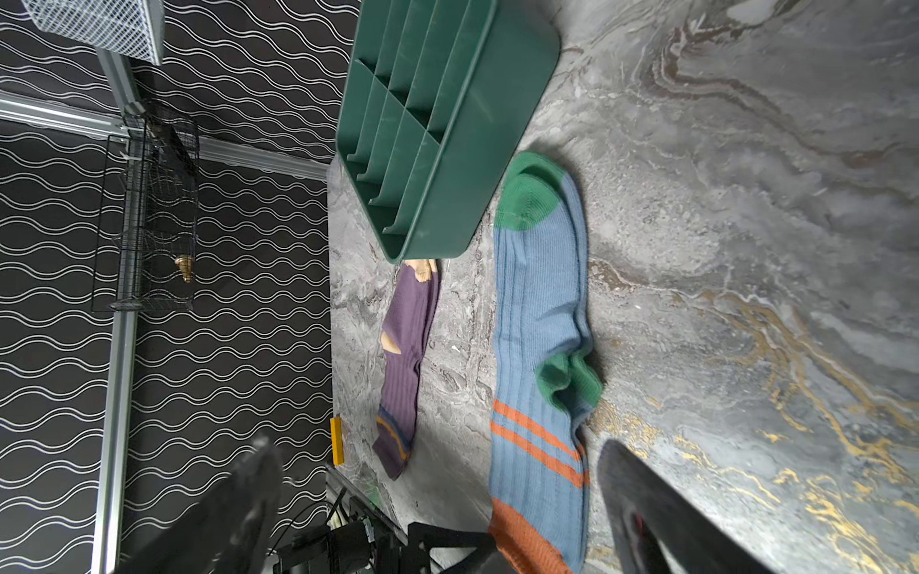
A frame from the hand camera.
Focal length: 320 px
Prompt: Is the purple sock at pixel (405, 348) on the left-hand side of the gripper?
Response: yes

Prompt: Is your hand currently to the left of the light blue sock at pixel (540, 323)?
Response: yes

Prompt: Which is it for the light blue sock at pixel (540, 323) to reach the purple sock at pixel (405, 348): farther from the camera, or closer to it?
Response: farther

